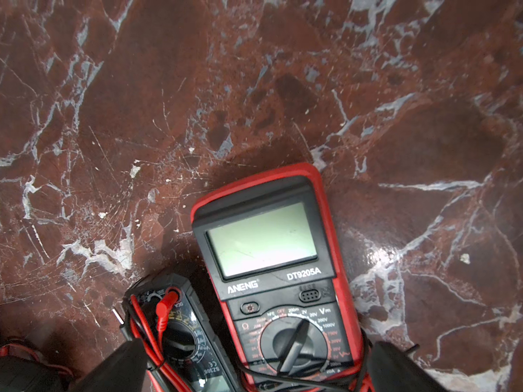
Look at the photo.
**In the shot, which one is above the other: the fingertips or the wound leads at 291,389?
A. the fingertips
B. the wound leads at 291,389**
A

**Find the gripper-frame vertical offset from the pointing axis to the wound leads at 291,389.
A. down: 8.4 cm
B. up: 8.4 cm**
A

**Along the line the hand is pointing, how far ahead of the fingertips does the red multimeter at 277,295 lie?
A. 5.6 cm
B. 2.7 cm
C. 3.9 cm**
A

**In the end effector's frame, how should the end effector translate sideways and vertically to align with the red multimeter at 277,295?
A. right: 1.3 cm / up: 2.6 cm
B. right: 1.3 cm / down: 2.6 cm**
B

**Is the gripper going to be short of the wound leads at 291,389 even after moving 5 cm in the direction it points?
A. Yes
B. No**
B

